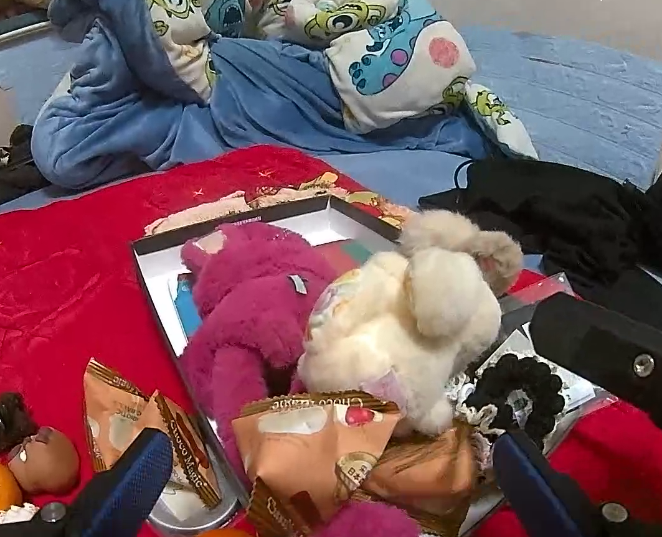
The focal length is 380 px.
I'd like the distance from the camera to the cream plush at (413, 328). 12.4 cm
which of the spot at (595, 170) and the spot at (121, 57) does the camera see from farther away the spot at (595, 170)
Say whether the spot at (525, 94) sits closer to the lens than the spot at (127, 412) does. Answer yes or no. no
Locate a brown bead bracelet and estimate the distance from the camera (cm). brown bead bracelet not visible
